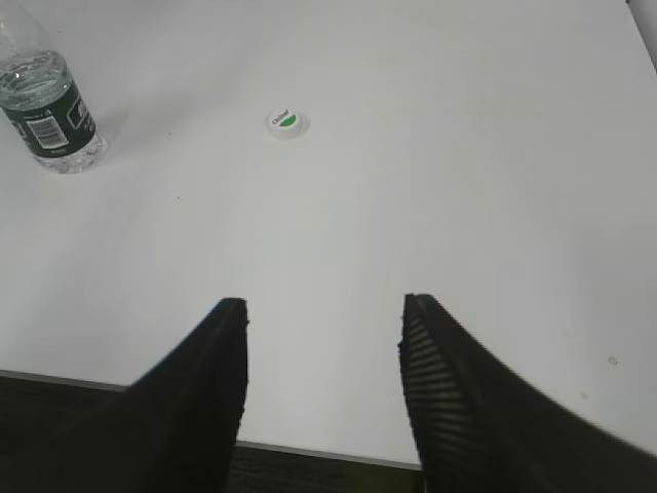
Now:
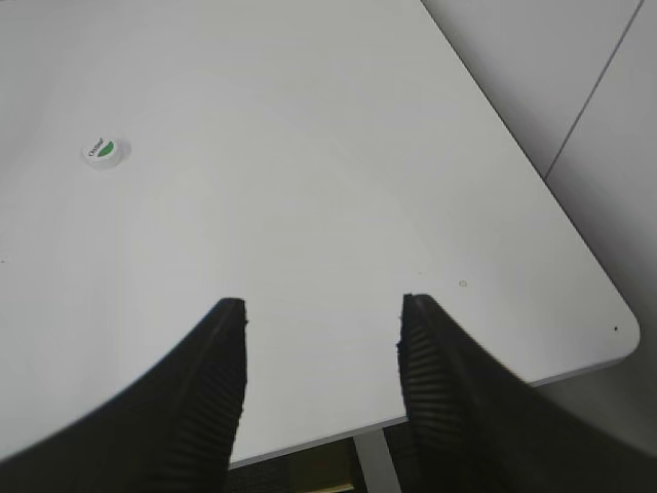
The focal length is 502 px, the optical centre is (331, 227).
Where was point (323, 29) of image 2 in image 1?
[527, 52]
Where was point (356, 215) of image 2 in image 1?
[509, 250]
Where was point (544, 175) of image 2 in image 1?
out of view
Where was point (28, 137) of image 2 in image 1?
[227, 93]
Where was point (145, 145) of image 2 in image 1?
[322, 126]
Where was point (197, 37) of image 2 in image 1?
[397, 35]
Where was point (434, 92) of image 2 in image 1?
[634, 145]
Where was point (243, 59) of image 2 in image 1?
[436, 65]
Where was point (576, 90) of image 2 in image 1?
out of view
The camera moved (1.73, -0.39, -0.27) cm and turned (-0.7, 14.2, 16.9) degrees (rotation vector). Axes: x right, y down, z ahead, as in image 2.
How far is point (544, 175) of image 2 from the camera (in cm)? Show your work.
Same point in image 1: out of view, so can't triangulate
Depth ≈ 52.1 cm
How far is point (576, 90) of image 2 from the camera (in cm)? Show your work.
Same point in image 1: out of view, so can't triangulate
Depth ≈ 44.5 cm
